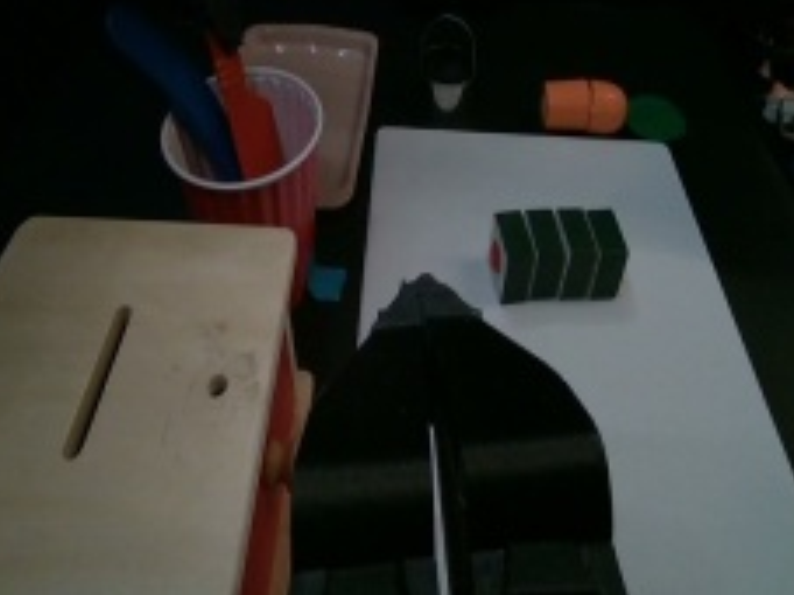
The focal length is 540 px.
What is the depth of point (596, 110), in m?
0.525
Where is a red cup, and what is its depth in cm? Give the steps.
Position in the image: (285, 197)
Endpoints: (181, 180), (317, 187)
Apparent size = sqrt((317 - 181)**2 + (187 - 180)**2) = 136 px
Actual size ~ 8.2 cm
Distance = focal length * actual size / apparent size = 540 * 8.2 / 136 = 32.6 cm
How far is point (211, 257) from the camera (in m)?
0.270
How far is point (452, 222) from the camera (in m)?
0.458
